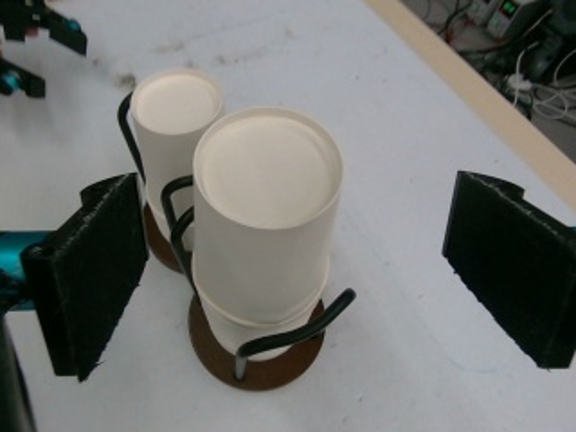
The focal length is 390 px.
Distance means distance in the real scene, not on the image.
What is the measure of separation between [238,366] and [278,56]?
366 mm

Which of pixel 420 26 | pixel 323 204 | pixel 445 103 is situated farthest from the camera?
pixel 420 26

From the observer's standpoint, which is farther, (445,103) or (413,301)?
(445,103)

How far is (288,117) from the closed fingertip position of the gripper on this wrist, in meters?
0.061

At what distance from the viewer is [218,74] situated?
446mm

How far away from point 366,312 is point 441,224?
11.8cm

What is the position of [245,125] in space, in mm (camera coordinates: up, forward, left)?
(35, 150, 17)

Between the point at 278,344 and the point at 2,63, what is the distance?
34.6 cm

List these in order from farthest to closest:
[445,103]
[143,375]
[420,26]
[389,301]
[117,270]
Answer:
[420,26]
[445,103]
[389,301]
[143,375]
[117,270]

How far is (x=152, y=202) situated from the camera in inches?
10.82

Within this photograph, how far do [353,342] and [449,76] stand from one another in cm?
35.2

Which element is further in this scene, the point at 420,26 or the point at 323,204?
the point at 420,26

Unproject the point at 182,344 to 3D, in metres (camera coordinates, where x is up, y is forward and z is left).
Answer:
(-0.101, 0.300, 0.083)

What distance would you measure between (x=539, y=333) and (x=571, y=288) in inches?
0.51

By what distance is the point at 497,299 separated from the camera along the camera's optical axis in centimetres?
9.3

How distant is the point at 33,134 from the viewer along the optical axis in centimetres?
38.5

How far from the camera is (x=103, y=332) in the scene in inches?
3.19

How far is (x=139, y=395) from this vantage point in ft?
0.911

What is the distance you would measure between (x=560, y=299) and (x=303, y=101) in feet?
1.261

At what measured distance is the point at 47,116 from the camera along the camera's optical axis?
0.398 meters

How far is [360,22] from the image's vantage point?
1.675ft

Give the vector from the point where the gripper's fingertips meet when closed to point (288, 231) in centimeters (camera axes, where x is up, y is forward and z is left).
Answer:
(0.3, 2.1, 0.2)

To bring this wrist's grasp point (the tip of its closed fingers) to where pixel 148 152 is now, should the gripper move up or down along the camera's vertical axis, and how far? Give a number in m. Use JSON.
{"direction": "up", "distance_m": 0.046}

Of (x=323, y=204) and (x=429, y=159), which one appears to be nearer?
(x=323, y=204)

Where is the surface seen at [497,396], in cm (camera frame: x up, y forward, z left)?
(-13.8, 30.6, -15.9)

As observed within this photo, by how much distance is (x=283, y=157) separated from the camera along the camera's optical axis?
145mm

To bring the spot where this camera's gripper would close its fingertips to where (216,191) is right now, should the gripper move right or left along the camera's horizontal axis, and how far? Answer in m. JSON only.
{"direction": "left", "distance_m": 0.027}
